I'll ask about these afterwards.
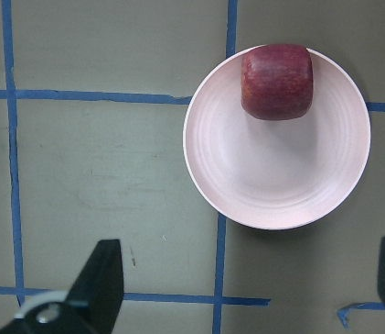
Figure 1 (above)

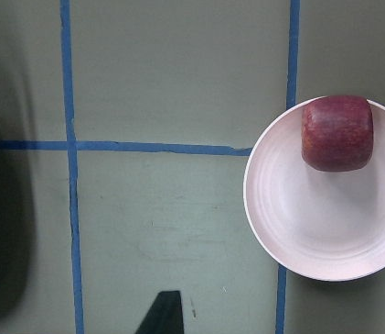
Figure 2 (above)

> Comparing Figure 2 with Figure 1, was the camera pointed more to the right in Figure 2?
no
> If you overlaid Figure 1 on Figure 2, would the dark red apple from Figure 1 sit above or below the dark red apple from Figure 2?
above
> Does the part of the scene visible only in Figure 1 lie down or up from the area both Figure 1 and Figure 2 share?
down
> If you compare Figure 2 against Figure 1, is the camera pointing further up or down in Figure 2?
up
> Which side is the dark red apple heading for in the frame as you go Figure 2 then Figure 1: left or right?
left
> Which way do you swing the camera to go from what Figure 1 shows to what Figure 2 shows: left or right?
left
